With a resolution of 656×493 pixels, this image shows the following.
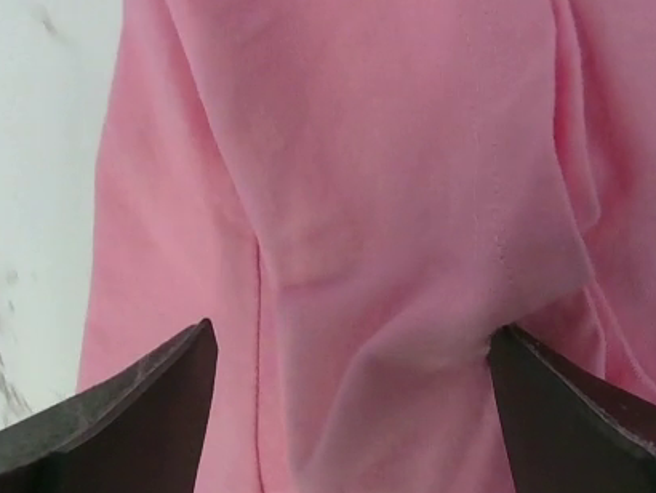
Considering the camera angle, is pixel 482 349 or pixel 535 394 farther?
pixel 482 349

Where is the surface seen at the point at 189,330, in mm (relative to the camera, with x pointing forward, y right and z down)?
(141, -31, 19)

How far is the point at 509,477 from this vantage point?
14.4 centimetres

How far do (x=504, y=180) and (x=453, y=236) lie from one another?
0.055 ft

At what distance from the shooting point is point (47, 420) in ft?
0.302

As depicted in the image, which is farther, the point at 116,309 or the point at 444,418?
the point at 116,309

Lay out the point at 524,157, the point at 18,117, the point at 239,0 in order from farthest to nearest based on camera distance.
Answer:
1. the point at 18,117
2. the point at 239,0
3. the point at 524,157

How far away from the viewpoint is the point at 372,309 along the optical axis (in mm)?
150

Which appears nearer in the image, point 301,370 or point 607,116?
point 607,116

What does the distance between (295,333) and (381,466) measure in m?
0.039

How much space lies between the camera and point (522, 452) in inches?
4.76

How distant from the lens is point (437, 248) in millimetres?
142

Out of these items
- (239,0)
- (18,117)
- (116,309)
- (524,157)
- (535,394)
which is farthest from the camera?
(18,117)

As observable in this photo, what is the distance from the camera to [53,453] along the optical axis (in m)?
0.078

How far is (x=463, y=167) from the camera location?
0.139m

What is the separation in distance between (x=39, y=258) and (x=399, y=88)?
15.0cm

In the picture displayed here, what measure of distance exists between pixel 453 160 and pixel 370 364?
2.01 inches

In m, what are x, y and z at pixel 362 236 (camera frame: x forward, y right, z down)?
(0.151, 0.008, -0.002)

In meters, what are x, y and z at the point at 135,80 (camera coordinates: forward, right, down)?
(0.185, -0.056, -0.048)

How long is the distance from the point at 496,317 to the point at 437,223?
0.025 meters

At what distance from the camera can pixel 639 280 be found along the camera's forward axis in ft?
0.445

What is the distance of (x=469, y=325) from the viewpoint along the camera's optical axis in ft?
0.456

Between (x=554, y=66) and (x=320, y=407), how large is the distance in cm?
9.6
